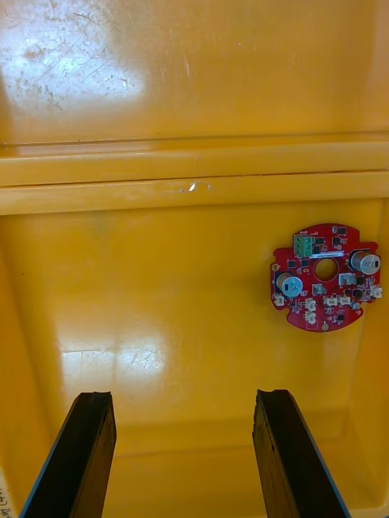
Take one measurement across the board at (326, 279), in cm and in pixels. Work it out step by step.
Real span ≈ 9.0 cm
Edges: (326, 223), (326, 331)
Span in pixels = 331 − 223 = 108 px
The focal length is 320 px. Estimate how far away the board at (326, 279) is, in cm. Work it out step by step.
Distance from the camera = focal length × real span ÷ span in pixels = 320 × 9.0 ÷ 108 = 26.7 cm
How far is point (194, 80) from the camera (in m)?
0.213
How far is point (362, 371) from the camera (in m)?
0.295
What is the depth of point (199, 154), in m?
0.168
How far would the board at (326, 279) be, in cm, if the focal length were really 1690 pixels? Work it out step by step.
Distance from the camera = focal length × real span ÷ span in pixels = 1690 × 9.0 ÷ 108 = 140.8 cm
